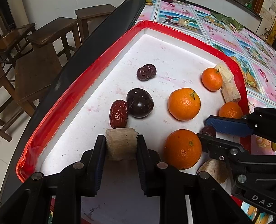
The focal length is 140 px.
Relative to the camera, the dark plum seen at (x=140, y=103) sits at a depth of 133 mm.
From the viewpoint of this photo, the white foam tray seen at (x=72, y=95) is 126 mm away.
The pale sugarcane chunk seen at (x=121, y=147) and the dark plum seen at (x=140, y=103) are 47 mm apart.
